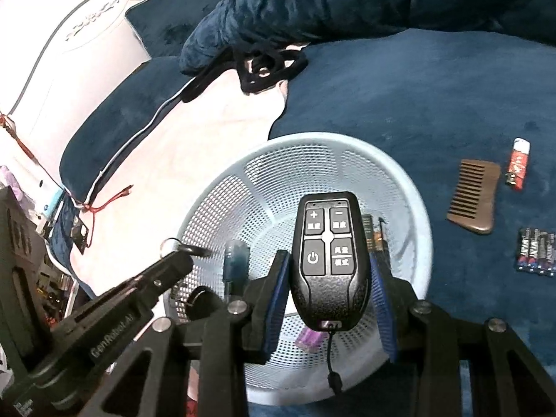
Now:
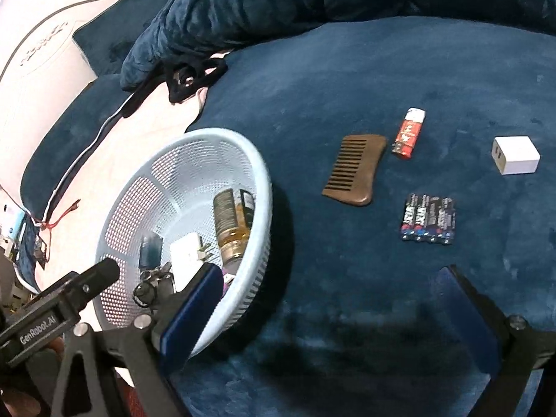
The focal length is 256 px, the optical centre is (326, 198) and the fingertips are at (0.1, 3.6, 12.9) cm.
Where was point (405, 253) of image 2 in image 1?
[519, 282]
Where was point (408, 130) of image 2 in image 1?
[518, 162]
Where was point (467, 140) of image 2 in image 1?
out of view
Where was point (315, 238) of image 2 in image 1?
[443, 263]
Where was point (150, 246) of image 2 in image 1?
[237, 256]
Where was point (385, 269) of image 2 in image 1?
[503, 297]
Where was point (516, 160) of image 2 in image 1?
out of view
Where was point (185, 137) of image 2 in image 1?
[296, 139]
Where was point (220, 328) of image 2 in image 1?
[380, 358]
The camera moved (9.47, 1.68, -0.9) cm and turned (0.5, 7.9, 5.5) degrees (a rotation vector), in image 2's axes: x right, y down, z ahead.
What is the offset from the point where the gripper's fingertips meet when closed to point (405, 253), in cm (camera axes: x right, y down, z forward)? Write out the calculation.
Match in image 1: (519, 282)
Lens distortion: too large to triangulate
Depth ≈ 21.4 cm
Right of the camera ≈ 7.0 cm
Down from the camera ≈ 4.9 cm
From the fingertips = (right, down, depth) - fingertips = (7.0, 4.9, 21.4) - (0.1, 3.6, 12.9) = (6.9, 1.3, 8.5) cm
If I closed now, would that point be between the fingertips? no
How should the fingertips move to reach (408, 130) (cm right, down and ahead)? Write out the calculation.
Match in image 1: (518, 162)
Lens distortion: too large to triangulate
Depth ≈ 28.1 cm
Right of the camera ≈ 9.5 cm
Down from the camera ≈ -7.9 cm
From the fingertips = (right, down, depth) - fingertips = (9.5, -7.9, 28.1) - (0.1, 3.6, 12.9) = (9.4, -11.5, 15.2) cm
If I closed now, would that point be between the fingertips? no
